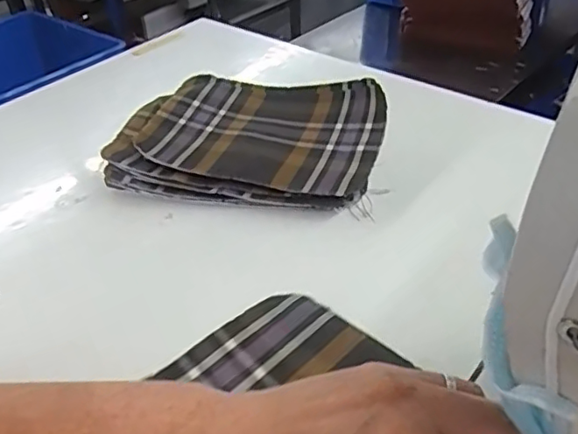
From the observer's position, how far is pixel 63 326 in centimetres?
44.2

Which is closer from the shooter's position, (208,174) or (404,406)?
(404,406)

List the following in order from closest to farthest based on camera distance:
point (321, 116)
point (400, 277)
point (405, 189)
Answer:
point (400, 277)
point (405, 189)
point (321, 116)

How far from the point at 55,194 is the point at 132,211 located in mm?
79

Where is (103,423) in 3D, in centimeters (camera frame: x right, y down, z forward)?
(-7.4, 8.2, 23.9)

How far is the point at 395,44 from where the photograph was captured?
4.351 ft

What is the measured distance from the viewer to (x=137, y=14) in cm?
238.2

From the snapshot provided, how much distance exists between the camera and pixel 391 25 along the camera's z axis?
1.323m

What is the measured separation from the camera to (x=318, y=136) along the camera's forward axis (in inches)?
19.45

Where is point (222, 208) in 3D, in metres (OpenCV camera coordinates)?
(-0.050, -0.006, 0.449)

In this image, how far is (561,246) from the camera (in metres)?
0.150

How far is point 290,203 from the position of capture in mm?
442

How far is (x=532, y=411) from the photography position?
0.208m

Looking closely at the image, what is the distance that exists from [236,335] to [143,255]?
0.126 metres

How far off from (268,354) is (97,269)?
0.171m

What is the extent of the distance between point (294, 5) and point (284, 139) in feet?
5.877

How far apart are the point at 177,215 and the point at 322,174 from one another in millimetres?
114

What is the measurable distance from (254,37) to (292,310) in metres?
0.477

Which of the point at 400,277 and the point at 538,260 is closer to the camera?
the point at 538,260

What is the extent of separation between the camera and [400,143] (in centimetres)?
46.6

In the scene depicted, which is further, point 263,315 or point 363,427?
point 263,315

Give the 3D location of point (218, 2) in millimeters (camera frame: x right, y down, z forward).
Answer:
(-291, -888, 2462)

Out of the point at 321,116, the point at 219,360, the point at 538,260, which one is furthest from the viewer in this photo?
the point at 321,116
